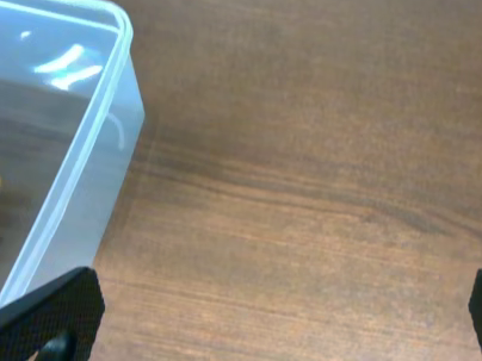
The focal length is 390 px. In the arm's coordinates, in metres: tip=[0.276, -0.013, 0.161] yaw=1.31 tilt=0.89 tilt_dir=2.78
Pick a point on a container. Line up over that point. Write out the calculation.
Container: pixel (28, 112)
Where the gripper would land: (247, 317)
Error right in the picture ≈ -0.174 m
Error up in the picture ≈ 0.139 m
Picture right, in the arm's axes = (cos(yaw), sin(yaw)) = (cos(1.31), sin(1.31)) = (0.258, 0.966)
Picture up, in the arm's axes = (-sin(yaw), cos(yaw)) = (-0.966, 0.258)
Move = error right × picture right + error up × picture up = -0.174 × (0.258, 0.966) + 0.139 × (-0.966, 0.258) = (-0.179, -0.132) m
New position = tip + move = (0.276, -0.013) + (-0.179, -0.132) = (0.097, -0.145) m
Length of the move = √((-0.179)² + (-0.132)²) = 0.222 m
Lined up to begin with (within 0.02 m)? 0.222 ≥ 0.02, so no
